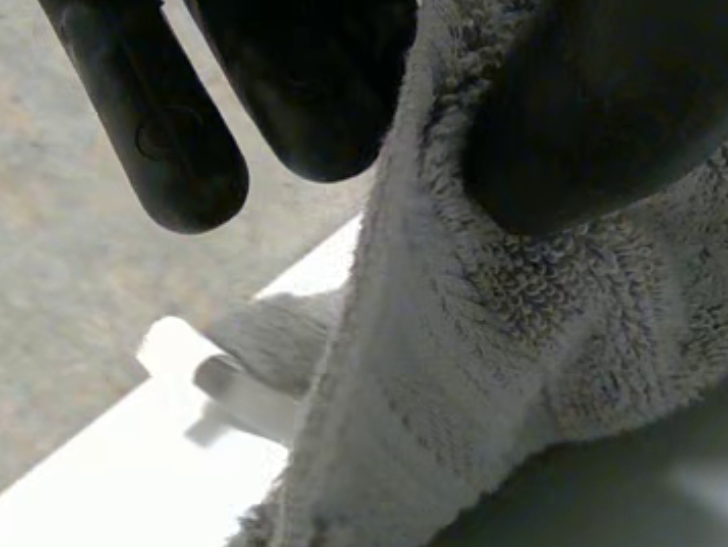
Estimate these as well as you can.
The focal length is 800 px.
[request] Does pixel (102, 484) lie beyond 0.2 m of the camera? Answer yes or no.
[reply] yes
